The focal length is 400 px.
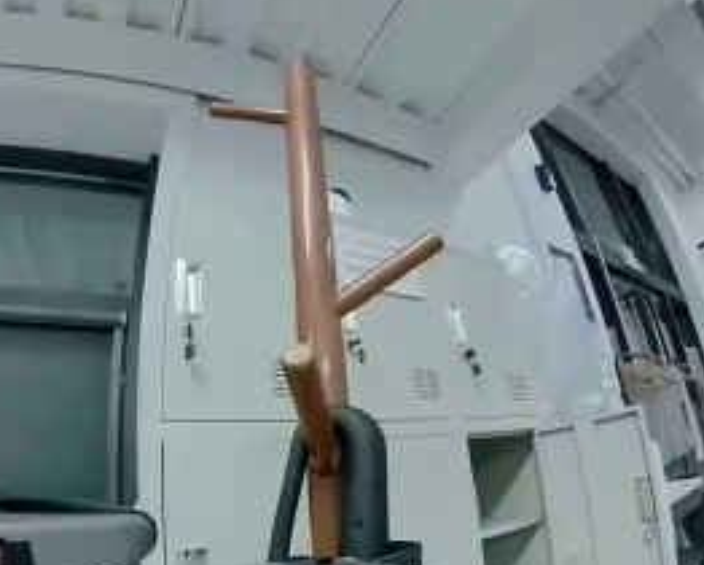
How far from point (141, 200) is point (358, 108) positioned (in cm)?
102.1

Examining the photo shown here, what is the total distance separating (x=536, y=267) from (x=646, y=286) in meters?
3.462

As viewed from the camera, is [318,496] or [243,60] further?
[243,60]

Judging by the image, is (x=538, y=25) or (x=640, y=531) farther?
(x=538, y=25)

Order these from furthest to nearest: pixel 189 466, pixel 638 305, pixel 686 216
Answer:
pixel 686 216 > pixel 638 305 > pixel 189 466

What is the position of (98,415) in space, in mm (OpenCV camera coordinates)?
(-840, 414, 1136)

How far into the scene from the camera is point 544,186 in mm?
2627

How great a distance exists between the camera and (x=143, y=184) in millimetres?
1595

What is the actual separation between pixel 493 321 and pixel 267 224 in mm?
592

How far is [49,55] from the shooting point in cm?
119.5

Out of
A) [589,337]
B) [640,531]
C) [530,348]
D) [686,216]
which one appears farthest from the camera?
[686,216]

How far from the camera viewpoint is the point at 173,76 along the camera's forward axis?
1.410m

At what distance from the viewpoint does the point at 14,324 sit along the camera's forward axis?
1.079m

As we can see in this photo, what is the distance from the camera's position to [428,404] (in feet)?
2.512

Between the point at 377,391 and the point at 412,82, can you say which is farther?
the point at 412,82

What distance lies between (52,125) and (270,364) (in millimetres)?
1422

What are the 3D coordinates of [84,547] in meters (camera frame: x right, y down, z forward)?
(-0.122, 0.116, 0.135)

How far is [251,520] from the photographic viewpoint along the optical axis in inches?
19.73

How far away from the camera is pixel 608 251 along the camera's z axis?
3433 mm

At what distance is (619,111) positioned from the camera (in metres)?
4.444

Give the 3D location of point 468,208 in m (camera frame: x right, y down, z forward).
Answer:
(0.579, -0.375, 2.017)

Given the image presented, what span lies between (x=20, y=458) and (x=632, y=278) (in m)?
4.637

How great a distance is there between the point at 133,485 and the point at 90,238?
0.999 meters
